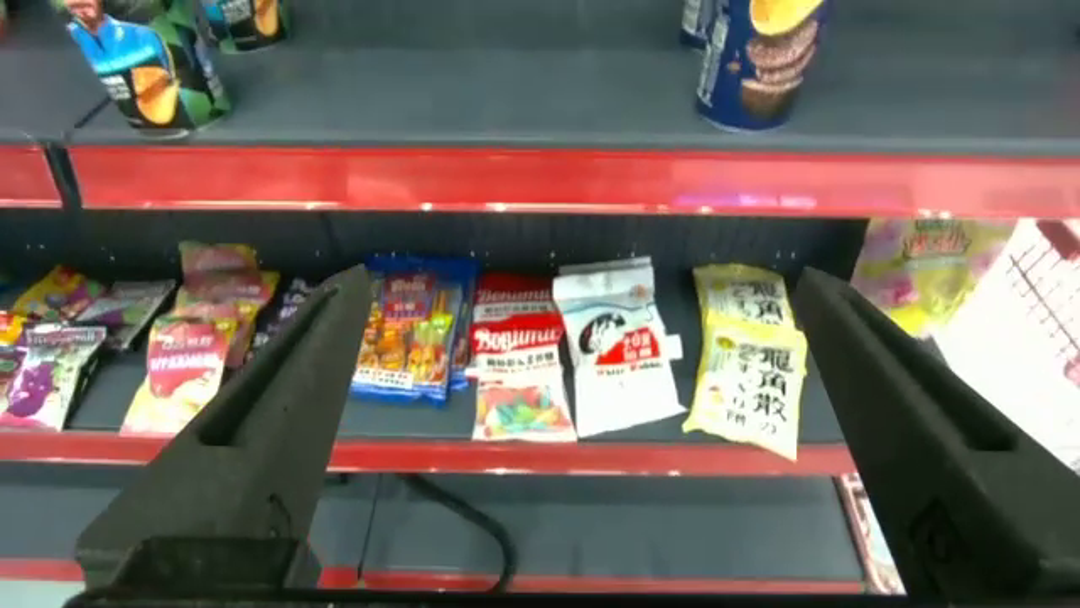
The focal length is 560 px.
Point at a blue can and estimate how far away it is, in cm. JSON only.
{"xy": [763, 31], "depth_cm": 32.2}
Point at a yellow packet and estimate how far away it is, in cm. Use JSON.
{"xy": [739, 289], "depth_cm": 81.3}
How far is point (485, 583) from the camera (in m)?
0.942
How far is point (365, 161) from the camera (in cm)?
35.8
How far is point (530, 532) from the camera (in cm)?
99.9
